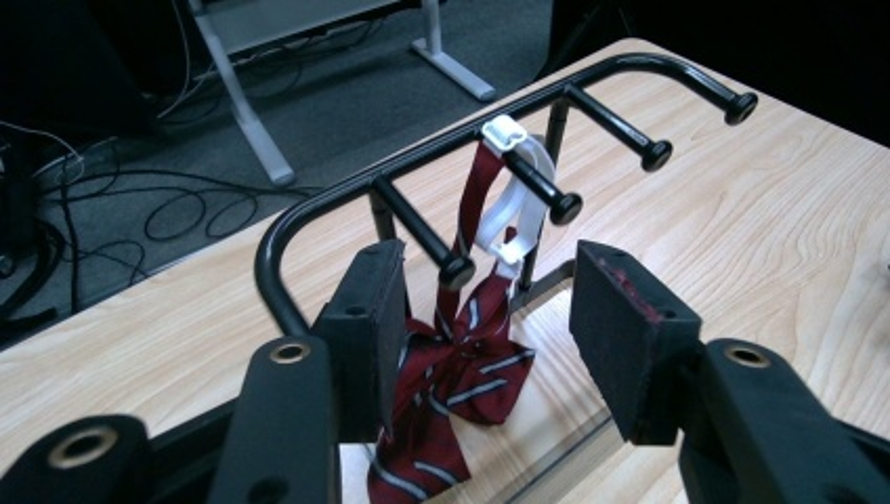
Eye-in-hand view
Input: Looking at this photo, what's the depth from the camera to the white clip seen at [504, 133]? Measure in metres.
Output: about 0.16 metres
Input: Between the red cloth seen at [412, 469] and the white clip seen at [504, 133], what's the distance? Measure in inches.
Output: about 7 inches
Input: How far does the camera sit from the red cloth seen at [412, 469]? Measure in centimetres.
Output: about 25 centimetres
